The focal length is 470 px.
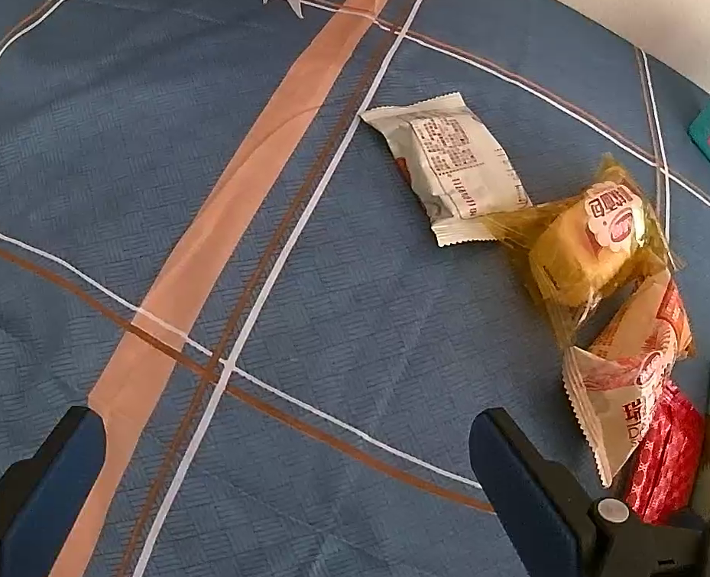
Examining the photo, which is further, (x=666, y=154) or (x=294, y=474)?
(x=666, y=154)

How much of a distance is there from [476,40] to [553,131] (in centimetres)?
8.2

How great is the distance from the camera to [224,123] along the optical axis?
0.213 metres

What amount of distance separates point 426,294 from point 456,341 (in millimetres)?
24

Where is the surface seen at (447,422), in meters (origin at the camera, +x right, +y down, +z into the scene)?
(0.039, 0.054, 0.183)

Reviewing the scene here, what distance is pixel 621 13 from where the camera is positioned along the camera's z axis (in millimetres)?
316

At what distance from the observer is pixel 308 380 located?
179 mm

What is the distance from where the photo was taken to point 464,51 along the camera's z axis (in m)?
0.265

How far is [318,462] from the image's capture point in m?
0.168

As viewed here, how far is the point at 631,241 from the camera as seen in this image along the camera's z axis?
0.619 ft

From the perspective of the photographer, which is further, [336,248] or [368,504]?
[336,248]

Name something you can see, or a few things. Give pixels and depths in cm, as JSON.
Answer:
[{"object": "snacks", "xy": [591, 239], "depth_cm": 18.3}]

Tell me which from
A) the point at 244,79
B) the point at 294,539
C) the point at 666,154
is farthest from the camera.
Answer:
the point at 666,154

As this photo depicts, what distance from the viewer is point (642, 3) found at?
299mm

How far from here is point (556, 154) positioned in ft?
0.802

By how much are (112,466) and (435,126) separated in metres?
0.205

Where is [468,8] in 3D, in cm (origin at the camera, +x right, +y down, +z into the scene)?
(8.9, -19.8, 28.9)

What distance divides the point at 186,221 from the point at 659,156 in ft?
1.002
